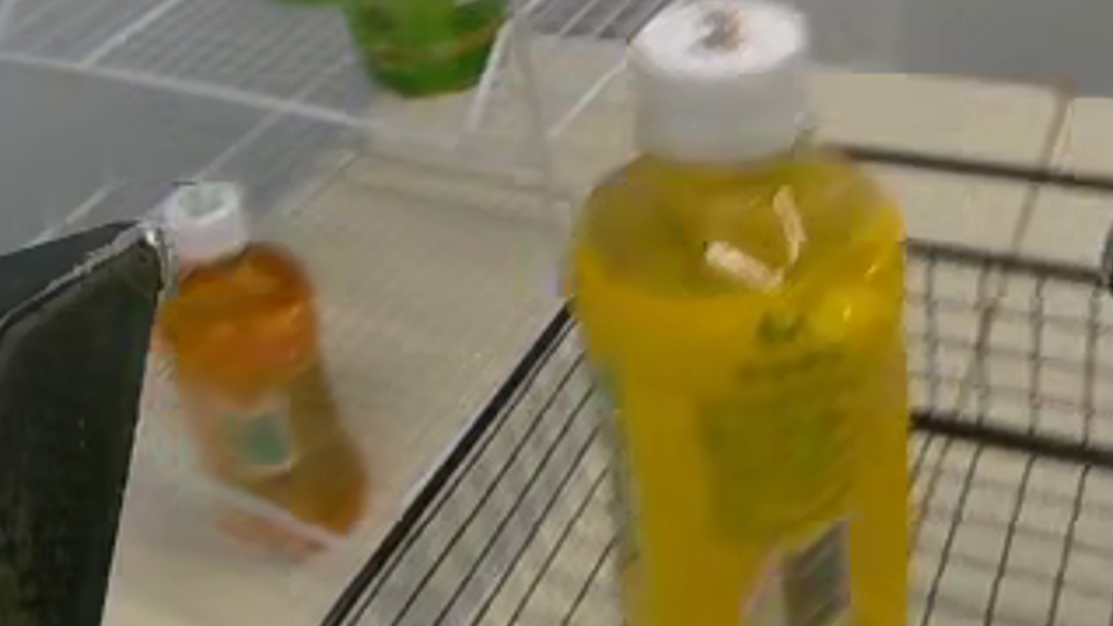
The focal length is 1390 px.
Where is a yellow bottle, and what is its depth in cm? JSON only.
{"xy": [736, 267], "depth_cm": 23.6}
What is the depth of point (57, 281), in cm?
8.3
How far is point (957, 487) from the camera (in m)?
0.52
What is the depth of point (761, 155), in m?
0.23
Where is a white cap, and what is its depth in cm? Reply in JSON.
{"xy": [719, 61], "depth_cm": 23.0}
